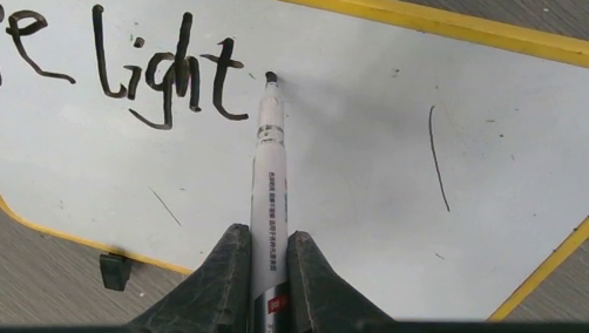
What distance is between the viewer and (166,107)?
8.18 inches

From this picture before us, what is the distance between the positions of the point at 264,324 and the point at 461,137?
108 millimetres

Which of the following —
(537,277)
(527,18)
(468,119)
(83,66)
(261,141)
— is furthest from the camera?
(527,18)

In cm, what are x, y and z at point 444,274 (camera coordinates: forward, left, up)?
(25.4, -7.5, -5.4)

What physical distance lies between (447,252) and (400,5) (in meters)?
0.13

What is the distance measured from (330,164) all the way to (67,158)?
0.457 ft

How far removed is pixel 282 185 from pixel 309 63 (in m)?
0.05

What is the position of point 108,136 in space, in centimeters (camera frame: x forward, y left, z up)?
(23.3, 8.6, 1.4)

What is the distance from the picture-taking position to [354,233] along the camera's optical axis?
246mm

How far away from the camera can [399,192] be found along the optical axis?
21.4 centimetres

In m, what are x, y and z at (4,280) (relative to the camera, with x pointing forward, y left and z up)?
(0.358, 0.211, -0.083)

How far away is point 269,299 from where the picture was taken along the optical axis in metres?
0.11

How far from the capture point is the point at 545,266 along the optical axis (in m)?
0.23

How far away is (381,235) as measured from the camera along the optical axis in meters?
0.24

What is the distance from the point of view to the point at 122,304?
13.85 inches

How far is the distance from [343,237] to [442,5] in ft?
0.54

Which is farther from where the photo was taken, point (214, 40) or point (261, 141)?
point (214, 40)

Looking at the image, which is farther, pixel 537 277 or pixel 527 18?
pixel 527 18

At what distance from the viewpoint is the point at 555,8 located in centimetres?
31.4

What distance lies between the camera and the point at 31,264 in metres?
0.35

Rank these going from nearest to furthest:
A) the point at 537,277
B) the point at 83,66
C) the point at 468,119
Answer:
the point at 468,119 → the point at 83,66 → the point at 537,277

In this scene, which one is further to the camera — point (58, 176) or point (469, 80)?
point (58, 176)

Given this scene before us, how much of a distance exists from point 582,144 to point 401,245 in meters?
0.10
